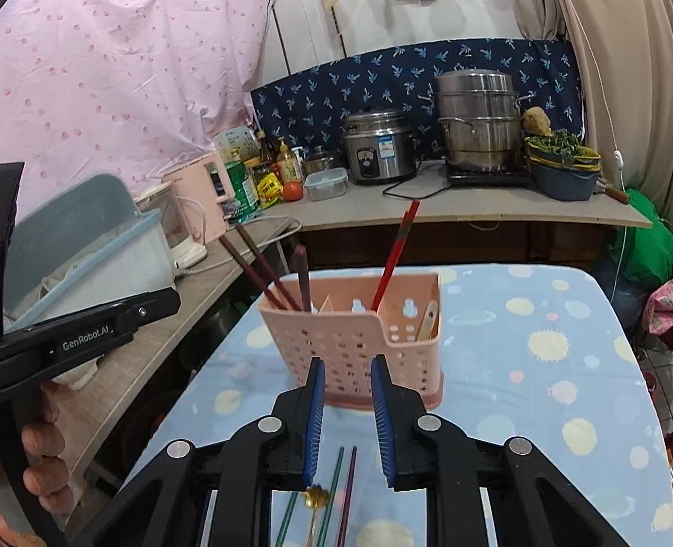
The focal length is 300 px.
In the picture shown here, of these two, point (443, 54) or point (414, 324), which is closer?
point (414, 324)

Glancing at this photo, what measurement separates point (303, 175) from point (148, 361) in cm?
101.3

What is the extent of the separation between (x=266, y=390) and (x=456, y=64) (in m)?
1.248

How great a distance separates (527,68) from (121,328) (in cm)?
137.2

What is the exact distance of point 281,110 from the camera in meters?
1.242

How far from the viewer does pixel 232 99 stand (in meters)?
1.099

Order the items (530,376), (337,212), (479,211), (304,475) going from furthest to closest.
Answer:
(337,212), (479,211), (530,376), (304,475)

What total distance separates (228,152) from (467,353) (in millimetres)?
1182

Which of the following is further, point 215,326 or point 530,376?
point 215,326

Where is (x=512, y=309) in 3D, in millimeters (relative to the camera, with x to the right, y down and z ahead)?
(271, 53, 404)

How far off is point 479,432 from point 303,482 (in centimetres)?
28.0

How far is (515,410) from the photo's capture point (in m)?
0.266

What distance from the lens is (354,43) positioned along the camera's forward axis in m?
1.055

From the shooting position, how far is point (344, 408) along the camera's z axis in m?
0.339

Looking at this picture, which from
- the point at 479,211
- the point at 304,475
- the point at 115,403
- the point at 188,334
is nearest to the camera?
the point at 304,475

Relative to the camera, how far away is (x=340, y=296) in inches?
13.22

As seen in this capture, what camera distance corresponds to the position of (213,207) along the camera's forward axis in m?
0.820

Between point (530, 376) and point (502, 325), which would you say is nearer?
point (530, 376)

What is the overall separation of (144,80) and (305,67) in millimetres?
764

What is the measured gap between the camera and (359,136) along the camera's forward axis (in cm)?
94.3

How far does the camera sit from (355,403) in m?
0.334

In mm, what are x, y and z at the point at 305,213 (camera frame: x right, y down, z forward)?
(-96, -187, 918)

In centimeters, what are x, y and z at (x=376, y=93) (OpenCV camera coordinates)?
(15.6, -74.7, 107.6)
